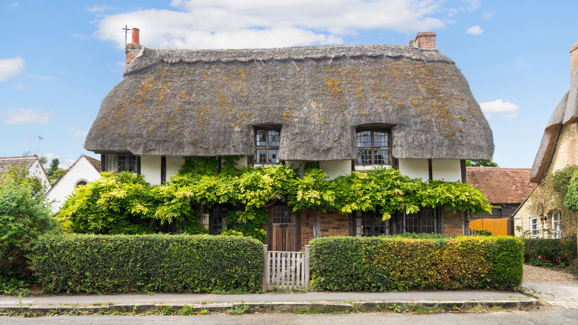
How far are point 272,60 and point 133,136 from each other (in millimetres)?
6178

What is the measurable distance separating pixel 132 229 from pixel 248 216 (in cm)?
377

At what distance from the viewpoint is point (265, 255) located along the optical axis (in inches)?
410

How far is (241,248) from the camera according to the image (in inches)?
397

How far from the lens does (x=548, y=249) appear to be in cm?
1641

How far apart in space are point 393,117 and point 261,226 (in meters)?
5.93

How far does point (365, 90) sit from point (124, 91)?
906 centimetres

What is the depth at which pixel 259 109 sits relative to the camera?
589 inches

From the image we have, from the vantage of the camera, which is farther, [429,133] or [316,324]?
[429,133]

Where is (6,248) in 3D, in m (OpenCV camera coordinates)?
(-6.91, 2.09, 10.34)

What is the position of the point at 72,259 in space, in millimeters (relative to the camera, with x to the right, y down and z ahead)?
(-5157, 2307, 10086)

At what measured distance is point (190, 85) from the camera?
16078 mm

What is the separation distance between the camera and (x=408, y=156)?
45.8 ft

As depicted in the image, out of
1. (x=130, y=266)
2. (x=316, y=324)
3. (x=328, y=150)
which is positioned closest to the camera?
(x=316, y=324)

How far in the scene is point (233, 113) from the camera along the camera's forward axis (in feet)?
48.9

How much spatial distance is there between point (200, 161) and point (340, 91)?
5632 millimetres

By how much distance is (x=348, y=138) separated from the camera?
46.4 ft

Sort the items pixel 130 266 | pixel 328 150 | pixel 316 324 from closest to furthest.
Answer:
pixel 316 324, pixel 130 266, pixel 328 150

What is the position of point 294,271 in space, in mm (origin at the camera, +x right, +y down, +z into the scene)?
(139, 2711, 10539)

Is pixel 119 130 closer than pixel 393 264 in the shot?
No

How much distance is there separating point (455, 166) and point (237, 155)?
7710mm

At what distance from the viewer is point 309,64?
16.7 meters

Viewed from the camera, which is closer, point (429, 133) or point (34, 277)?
point (34, 277)
